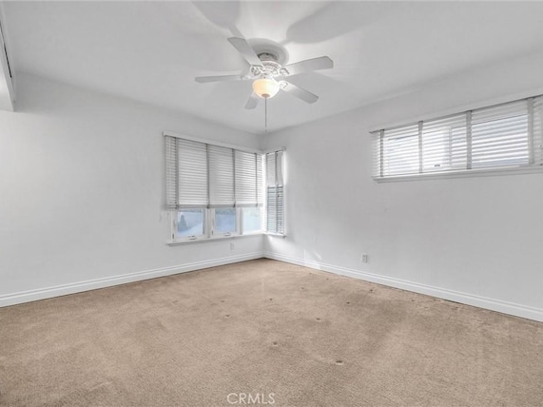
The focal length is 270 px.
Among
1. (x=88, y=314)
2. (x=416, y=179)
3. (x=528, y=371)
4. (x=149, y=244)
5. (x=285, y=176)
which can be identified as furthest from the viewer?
(x=285, y=176)

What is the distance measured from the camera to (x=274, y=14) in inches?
81.5

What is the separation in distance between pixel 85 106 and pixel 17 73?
653mm

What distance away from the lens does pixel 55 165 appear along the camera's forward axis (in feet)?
11.0

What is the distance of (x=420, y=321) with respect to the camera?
2.57 meters

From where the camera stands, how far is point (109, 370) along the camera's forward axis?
190 cm

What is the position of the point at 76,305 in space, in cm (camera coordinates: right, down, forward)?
(-214, 112, 307)

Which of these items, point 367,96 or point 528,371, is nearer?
point 528,371

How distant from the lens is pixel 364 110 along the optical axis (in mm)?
3963

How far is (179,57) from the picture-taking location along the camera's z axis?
2752 mm

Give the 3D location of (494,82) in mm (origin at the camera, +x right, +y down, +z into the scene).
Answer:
(2345, -1276, 2801)

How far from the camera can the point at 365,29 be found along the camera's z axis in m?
2.26

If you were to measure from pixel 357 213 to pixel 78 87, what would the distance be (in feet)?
13.4

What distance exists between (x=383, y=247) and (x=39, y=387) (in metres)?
3.64

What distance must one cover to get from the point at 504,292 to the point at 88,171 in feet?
16.4

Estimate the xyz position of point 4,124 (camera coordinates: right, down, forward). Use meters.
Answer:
(-2.91, -0.87, 3.07)

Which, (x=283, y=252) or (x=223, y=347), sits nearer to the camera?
(x=223, y=347)

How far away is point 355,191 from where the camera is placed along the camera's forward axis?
4.10 metres

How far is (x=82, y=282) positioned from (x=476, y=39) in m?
5.03

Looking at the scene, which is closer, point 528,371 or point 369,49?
point 528,371

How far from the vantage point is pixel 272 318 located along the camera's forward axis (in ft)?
8.83

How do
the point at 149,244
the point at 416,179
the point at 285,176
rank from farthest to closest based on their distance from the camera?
1. the point at 285,176
2. the point at 149,244
3. the point at 416,179

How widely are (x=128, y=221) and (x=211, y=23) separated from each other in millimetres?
2848
